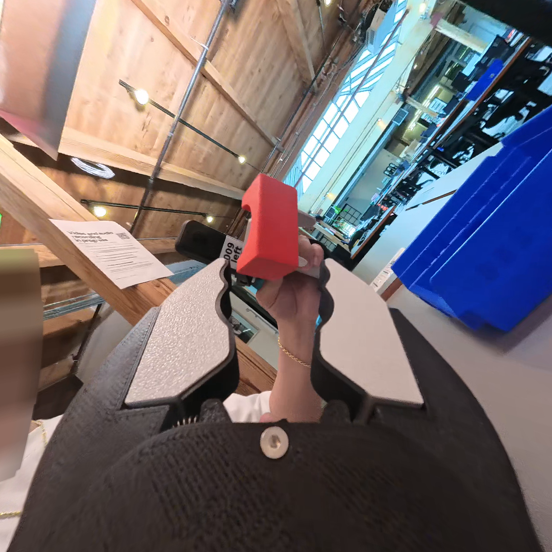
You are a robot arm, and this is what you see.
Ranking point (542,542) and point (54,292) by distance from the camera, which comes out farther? point (54,292)
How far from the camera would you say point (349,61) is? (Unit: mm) 4357 mm
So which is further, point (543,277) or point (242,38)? point (242,38)
